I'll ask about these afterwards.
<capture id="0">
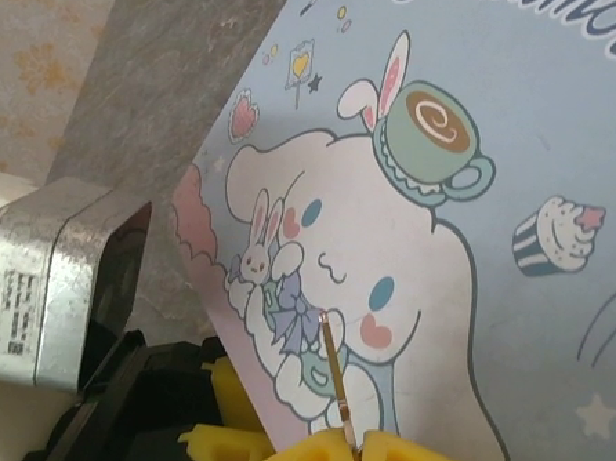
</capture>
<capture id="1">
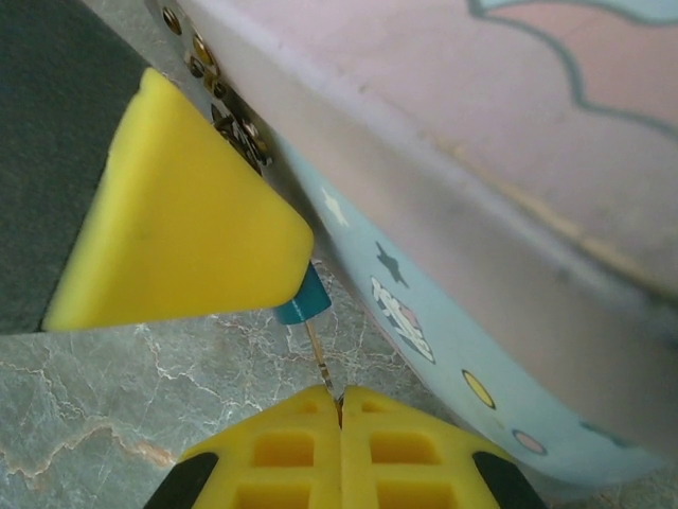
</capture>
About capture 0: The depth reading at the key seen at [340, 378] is 10.7 cm.
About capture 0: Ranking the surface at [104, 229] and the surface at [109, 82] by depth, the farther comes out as the surface at [109, 82].
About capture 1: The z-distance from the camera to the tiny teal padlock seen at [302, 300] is 8.0 cm.
